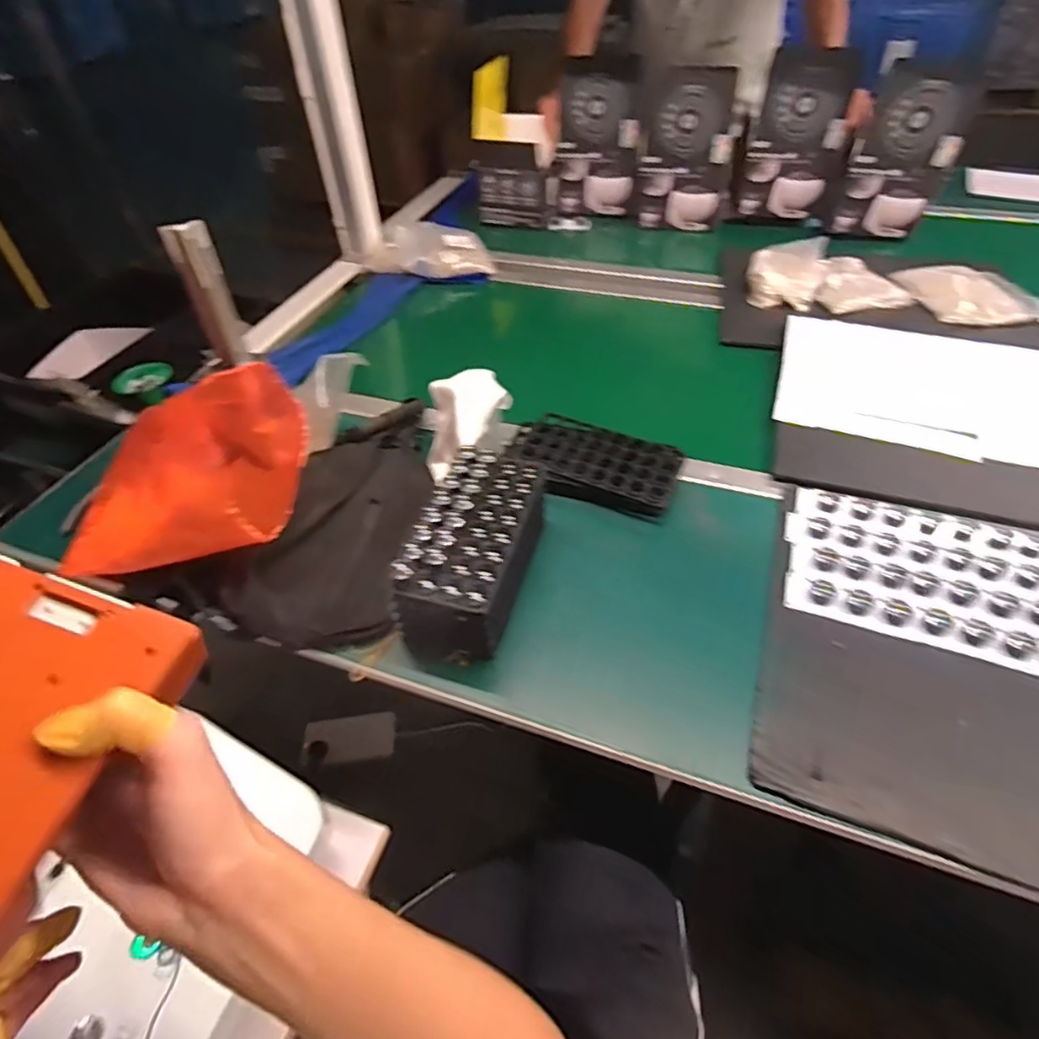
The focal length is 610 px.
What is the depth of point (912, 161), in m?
1.109
